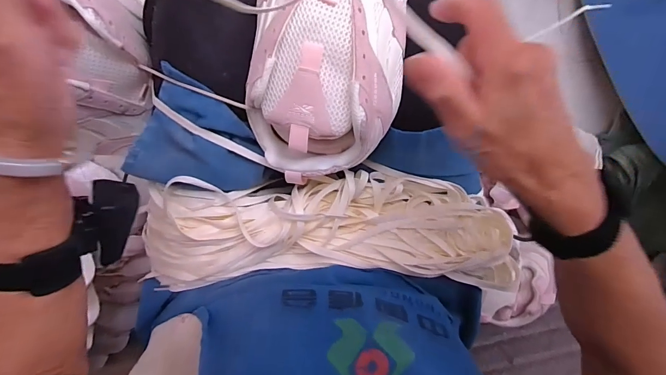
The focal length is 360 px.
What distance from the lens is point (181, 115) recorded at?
334 millimetres

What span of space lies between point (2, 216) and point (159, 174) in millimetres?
150

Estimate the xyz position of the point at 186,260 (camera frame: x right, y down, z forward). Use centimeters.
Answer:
(-15.0, 7.5, 37.4)

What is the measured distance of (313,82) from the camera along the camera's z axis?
28.1 centimetres

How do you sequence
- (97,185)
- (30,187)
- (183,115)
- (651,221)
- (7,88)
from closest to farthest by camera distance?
(7,88) → (30,187) → (97,185) → (183,115) → (651,221)

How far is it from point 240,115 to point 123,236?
5.52 inches

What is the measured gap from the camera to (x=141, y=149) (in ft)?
1.131

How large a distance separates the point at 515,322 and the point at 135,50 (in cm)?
69.5

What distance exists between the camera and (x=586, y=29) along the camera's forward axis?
765 mm

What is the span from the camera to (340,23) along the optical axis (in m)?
0.277

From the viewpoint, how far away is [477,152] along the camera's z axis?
0.217 metres

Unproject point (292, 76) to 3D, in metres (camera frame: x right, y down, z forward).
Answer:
(-0.031, -0.086, 0.282)

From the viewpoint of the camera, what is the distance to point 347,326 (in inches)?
11.65

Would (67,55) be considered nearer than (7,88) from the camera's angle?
No

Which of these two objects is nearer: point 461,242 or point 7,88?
point 7,88

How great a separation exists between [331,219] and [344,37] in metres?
0.169

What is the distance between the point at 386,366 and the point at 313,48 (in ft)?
0.787

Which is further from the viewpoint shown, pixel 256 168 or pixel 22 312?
pixel 256 168

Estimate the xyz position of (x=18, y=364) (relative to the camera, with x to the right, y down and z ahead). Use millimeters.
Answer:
(-210, 119, 244)

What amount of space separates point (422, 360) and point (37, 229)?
0.887 ft

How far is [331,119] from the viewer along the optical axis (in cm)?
28.8

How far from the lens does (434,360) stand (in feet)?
0.912

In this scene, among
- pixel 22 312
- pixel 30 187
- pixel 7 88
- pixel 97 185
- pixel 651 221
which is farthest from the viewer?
pixel 651 221
